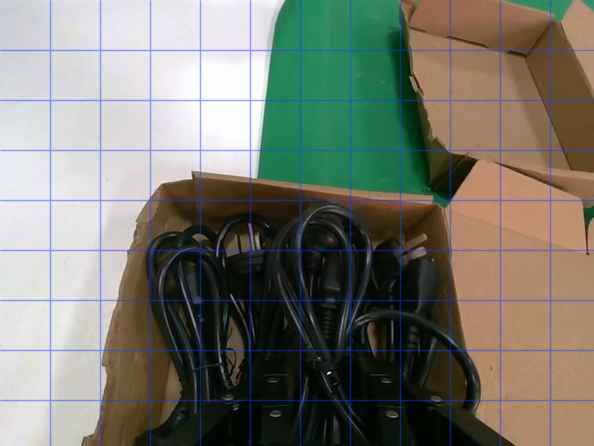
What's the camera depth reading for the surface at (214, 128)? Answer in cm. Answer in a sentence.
That's 33.2 cm.

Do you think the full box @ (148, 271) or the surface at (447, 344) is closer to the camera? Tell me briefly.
Closer: the surface at (447, 344)

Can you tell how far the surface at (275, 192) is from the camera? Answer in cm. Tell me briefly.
Estimated at 25.4 cm.

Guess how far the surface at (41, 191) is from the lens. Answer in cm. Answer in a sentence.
The camera is 27.4 cm from the surface at (41, 191).

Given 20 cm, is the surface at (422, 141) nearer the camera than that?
no

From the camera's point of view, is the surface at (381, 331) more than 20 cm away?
yes

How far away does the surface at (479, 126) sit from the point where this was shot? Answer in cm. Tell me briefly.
About 40.0 cm from the camera.

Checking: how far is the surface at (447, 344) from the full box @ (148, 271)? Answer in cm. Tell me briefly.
Approximately 18.4 cm.

